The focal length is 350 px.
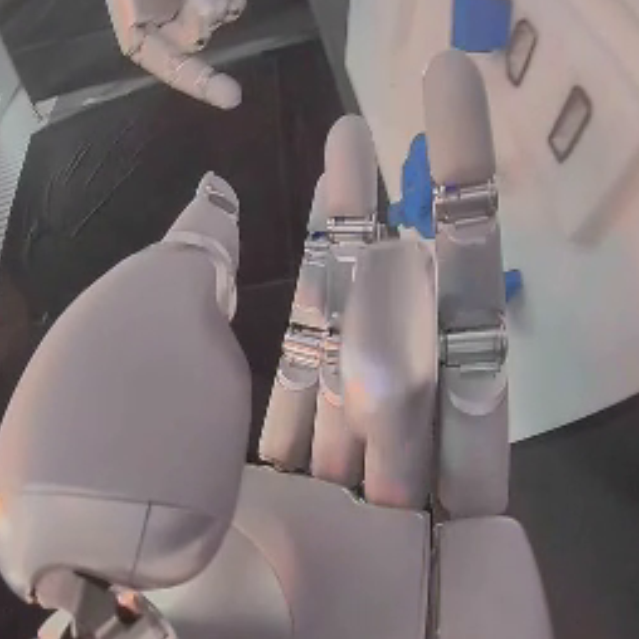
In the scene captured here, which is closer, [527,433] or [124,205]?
[527,433]

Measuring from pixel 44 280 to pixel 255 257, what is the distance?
0.68 metres

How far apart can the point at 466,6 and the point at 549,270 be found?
0.10m

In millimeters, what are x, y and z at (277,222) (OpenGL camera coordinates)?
(-103, 198, -853)

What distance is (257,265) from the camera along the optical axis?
823 mm

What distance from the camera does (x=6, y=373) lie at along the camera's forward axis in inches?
29.09

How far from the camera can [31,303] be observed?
0.80 metres

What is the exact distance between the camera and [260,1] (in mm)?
1064

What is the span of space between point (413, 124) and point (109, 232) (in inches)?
35.89

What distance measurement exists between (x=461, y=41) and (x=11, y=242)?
52.90 inches

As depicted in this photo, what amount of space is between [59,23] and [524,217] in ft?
4.69

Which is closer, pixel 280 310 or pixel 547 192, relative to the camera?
pixel 547 192

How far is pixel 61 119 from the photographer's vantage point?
39.17 inches

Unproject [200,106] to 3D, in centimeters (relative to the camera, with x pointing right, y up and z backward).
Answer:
(-37.7, 55.8, -97.8)

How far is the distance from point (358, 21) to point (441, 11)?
0.20 metres

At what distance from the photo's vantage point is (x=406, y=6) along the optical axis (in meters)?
0.21

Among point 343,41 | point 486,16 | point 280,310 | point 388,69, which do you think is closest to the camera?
point 486,16

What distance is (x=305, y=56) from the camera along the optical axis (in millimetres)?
1052

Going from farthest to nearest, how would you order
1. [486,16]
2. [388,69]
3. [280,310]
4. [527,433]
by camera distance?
[280,310] > [388,69] > [527,433] > [486,16]

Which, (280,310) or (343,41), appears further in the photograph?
(280,310)

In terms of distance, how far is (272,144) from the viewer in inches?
36.32

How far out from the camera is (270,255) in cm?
82.8

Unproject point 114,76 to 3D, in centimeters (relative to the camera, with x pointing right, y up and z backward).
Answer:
(-74.8, 73.2, -98.9)
